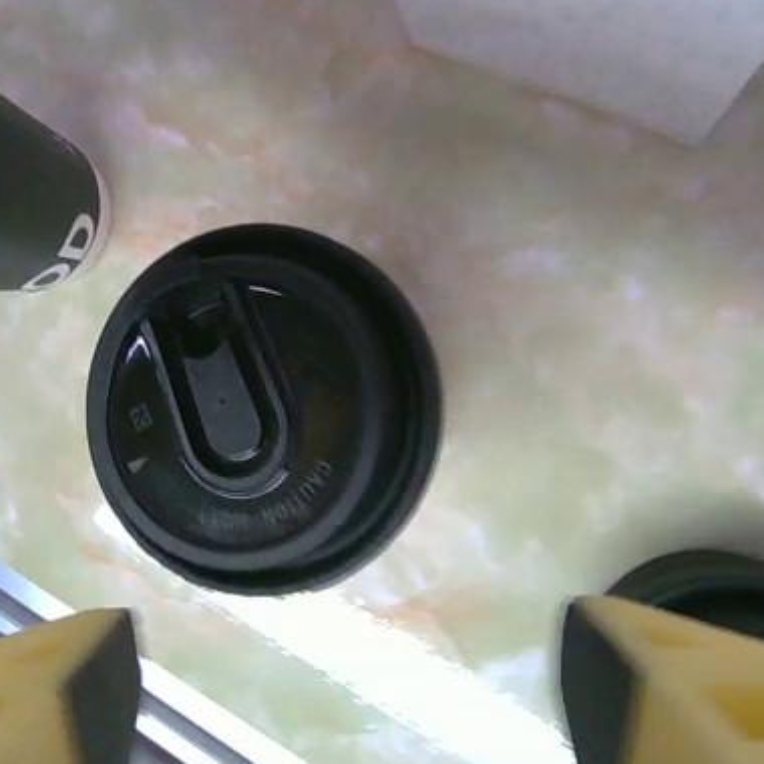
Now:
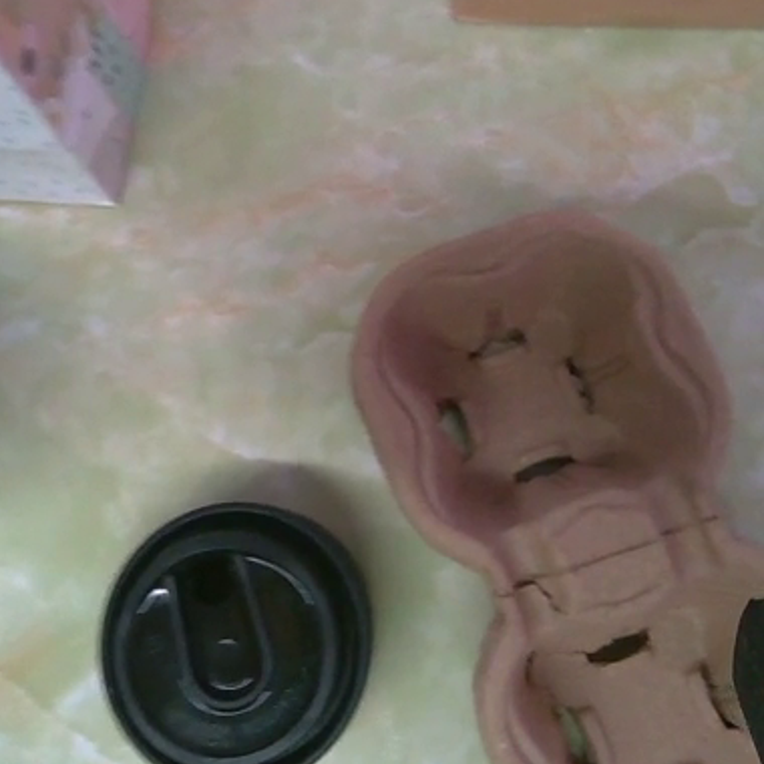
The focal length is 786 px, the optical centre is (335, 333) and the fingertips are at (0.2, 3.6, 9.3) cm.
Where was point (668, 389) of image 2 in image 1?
out of view
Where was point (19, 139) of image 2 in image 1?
[683, 70]
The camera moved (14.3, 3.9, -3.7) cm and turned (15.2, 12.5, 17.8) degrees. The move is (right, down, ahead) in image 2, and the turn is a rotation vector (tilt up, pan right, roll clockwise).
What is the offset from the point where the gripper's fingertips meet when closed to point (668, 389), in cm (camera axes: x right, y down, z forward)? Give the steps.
In image 1: out of view, so can't triangulate
Depth by eye ≈ 24.3 cm
Right of the camera = (x − centre x) × depth / focal length = (668 − 335) × 24.3 / 786 = 10.3 cm
Down from the camera = (y − centre y) × depth / focal length = (389 − 333) × 24.3 / 786 = 1.7 cm
From the fingertips = (right, down, depth) − fingertips = (10.3, 1.7, 24.3) − (0.2, 3.6, 9.3) = (10.1, -1.9, 15.0) cm
If I closed now, would that point be between the fingertips? no
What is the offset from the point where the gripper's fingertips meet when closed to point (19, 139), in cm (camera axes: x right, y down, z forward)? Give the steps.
In image 1: (683, 70)
Lens distortion: small
With the camera's turn undone = (683, 70) rotated by (-15.2, -12.5, -17.8) degrees = (427, 237)
Shift in x = 427 − 19 = 408 px
Pixels from centre = 427 − 335 = 92 px
Depth = (focal length × move right − pixels from centre × move ahead) / shift = (786 × 14.3 − 92 × (-3.7)) / 408 = (11239.8 − (-340.4)) / 408 = 11580.2 / 408 = 28.4 cm
Right of the camera = (x − centre x) × depth / focal length = (19 − 335) × 28.4 / 786 = -11.4 cm
Down from the camera = (y − centre y) × depth / focal length = (139 − 333) × 28.4 / 786 = -7.0 cm
From the fingertips = (right, down, depth) − fingertips = (-11.4, -7.0, 28.4) − (0.2, 3.6, 9.3) = (-11.6, -10.6, 19.1) cm
If I closed now, would that point be between the fingertips? no
